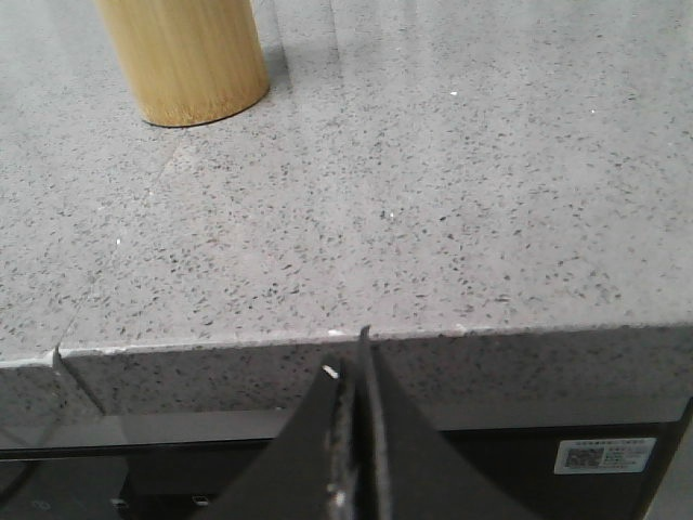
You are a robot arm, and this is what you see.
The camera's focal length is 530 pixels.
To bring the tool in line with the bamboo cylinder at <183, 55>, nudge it left.
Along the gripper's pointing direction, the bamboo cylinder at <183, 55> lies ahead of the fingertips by 19.7 centimeters.
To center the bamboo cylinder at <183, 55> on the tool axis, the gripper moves 8.7 centimeters to the left and 6.6 centimeters up.
